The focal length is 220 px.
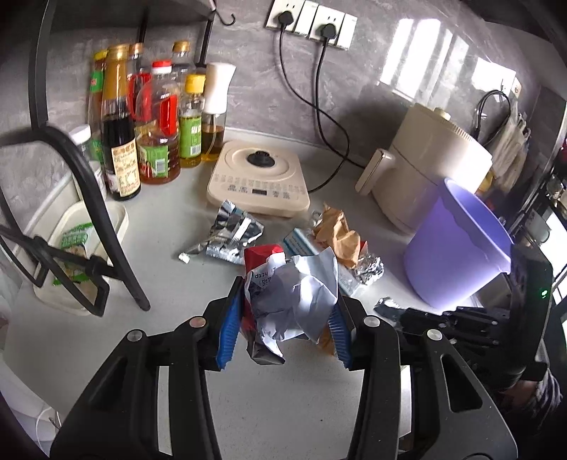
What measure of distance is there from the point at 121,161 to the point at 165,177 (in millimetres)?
99

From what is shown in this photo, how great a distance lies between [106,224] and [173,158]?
0.267 m

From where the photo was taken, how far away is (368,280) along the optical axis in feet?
0.911

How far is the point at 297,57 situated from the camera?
353mm

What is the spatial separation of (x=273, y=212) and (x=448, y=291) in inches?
12.12

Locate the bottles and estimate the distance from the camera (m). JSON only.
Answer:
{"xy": [156, 120], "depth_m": 0.274}

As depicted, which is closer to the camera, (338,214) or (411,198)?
(338,214)

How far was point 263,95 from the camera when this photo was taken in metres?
0.413

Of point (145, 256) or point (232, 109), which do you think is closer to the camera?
point (145, 256)

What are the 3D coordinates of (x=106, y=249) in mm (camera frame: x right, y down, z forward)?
(-129, 16, 120)

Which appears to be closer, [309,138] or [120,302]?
[120,302]

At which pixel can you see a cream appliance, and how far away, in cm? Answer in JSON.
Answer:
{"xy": [429, 159], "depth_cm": 32.1}

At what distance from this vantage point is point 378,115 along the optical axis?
1.474ft

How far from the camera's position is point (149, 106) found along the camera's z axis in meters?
0.252

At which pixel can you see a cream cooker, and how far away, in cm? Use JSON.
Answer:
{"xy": [260, 177], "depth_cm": 38.3}

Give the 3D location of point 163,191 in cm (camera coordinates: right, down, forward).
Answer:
(-20.9, -6.3, 33.6)

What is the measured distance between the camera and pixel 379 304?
0.209 metres

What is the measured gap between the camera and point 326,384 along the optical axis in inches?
7.37

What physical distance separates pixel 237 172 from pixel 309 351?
310mm

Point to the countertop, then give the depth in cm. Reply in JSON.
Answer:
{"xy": [284, 407], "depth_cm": 16.2}

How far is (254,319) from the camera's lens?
9.8cm
